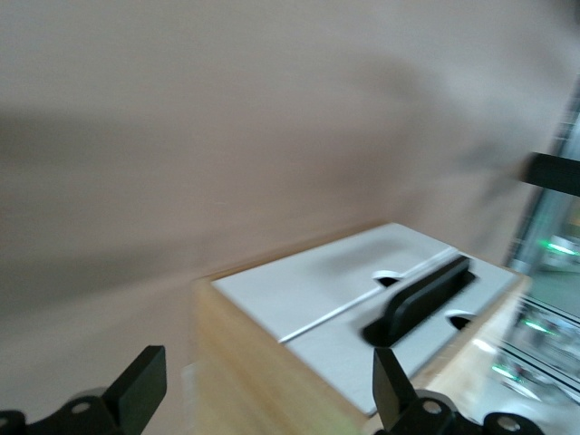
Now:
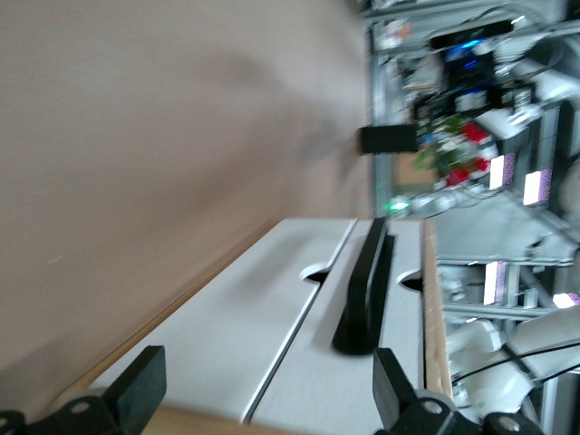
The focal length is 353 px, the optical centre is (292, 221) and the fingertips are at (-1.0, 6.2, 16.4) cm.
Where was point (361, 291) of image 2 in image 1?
[397, 303]
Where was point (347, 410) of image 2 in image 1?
[343, 369]
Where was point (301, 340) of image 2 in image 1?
[344, 317]
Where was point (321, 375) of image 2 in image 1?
[342, 343]
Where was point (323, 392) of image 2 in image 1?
[336, 353]
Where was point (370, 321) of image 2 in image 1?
[395, 328]
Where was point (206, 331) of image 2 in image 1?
[288, 281]
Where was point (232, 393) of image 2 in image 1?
[283, 325]
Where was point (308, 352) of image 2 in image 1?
[343, 326]
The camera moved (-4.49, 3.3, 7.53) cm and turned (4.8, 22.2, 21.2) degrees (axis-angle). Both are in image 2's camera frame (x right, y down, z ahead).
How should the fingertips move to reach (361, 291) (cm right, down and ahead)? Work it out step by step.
Same point in image 1: (397, 303)
Lens distortion: small
Corrected for the turn = (397, 303) rotated by (-4.8, -22.2, -21.2) degrees = (288, 312)
Shift in x = 288 − 361 = -73 px
Pixels from centre = 288 − 292 = -4 px
Depth = (focal length × move right − pixels from centre × move ahead) ÷ shift = (353 × (-4.49) − (-4) × 7.53) ÷ (-73) = (-1584.97 − (-30.12)) ÷ (-73) = -1554.85 ÷ (-73) = 21.3 cm
Right of the camera = (x − centre x) × depth ÷ focal length = (361 − 292) × 21.3 ÷ 353 = 4.2 cm
Down from the camera = (y − centre y) × depth ÷ focal length = (291 − 221) × 21.3 ÷ 353 = 4.2 cm
From the fingertips = (right, down, depth) − fingertips = (4.2, 4.2, 21.3) − (-1.0, 6.2, 16.4) = (5.2, -2.0, 4.9) cm
Between the fingers? no
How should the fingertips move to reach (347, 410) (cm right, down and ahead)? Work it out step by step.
Same point in image 1: (343, 369)
Lens distortion: small
Corrected for the turn = (343, 369) rotated by (-4.8, -22.2, -21.2) degrees = (265, 399)
Shift in x = 265 − 347 = -82 px
Pixels from centre = 265 − 292 = -27 px
Depth = (focal length × move right − pixels from centre × move ahead) ÷ shift = (353 × (-4.49) − (-27) × 7.53) ÷ (-82) = (-1584.97 − (-203.31)) ÷ (-82) = -1381.66 ÷ (-82) = 16.8 cm
Right of the camera = (x − centre x) × depth ÷ focal length = (347 − 292) × 16.8 ÷ 353 = 2.6 cm
Down from the camera = (y − centre y) × depth ÷ focal length = (410 − 221) × 16.8 ÷ 353 = 9.0 cm
From the fingertips = (right, down, depth) − fingertips = (2.6, 9.0, 16.8) − (-1.0, 6.2, 16.4) = (3.6, 2.8, 0.4) cm
Between the fingers? no
